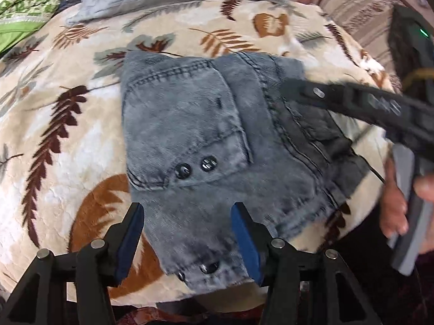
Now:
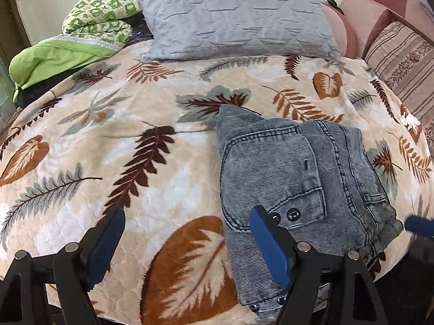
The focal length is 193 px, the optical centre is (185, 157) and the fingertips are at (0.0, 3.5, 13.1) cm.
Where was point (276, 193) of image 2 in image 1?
[182, 140]
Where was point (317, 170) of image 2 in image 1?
[235, 107]
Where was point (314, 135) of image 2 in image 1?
[232, 67]
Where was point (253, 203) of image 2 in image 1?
[153, 154]
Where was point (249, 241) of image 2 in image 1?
[153, 198]
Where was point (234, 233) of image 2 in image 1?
[137, 191]
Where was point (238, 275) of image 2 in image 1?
[151, 239]
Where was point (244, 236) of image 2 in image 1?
[148, 193]
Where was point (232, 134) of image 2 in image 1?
[129, 80]
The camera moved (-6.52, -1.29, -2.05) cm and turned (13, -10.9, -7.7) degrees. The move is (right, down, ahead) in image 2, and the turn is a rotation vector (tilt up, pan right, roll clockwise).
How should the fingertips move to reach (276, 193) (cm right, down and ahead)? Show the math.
In image 1: (182, 140)
Lens distortion: too large to triangulate
Depth ≈ 18.0 cm
Right of the camera ≈ 9.3 cm
Down from the camera ≈ 3.7 cm
From the fingertips = (right, down, depth) - fingertips = (9.3, 3.7, 18.0) - (0.0, 3.5, 13.1) = (9.3, 0.2, 4.9) cm
Between the fingers? no
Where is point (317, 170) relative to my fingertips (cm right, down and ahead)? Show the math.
In image 1: (235, 107)
Lens distortion: too large to triangulate
Depth ≈ 17.7 cm
Right of the camera ≈ 14.4 cm
Down from the camera ≈ 1.4 cm
From the fingertips = (right, down, depth) - fingertips = (14.4, 1.4, 17.7) - (0.0, 3.5, 13.1) = (14.4, -2.1, 4.6) cm
Between the fingers? no
